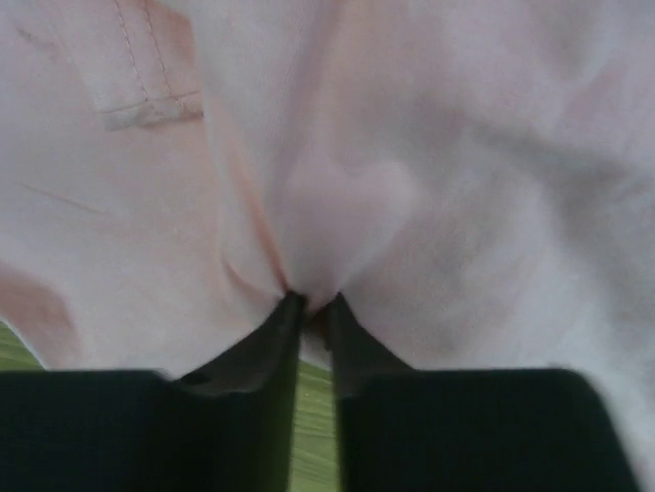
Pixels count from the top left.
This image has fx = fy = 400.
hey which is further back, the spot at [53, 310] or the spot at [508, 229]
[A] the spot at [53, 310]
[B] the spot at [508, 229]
[A] the spot at [53, 310]
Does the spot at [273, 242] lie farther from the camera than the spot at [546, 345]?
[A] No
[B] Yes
[A] No
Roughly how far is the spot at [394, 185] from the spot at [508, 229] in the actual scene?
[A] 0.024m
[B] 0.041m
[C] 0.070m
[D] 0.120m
[B] 0.041m
